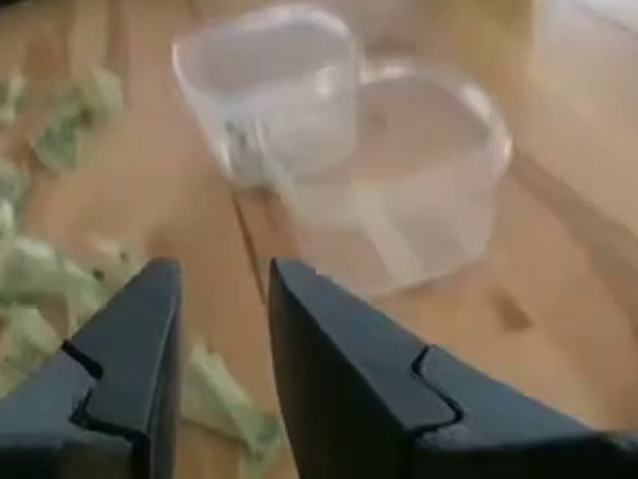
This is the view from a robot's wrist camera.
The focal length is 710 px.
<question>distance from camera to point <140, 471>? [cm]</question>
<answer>5.6 centimetres.</answer>
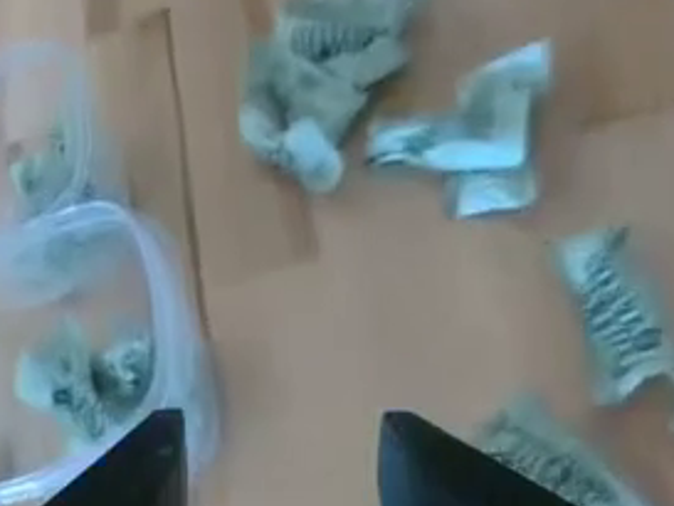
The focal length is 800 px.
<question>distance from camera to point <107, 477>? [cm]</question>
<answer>7.9 centimetres.</answer>
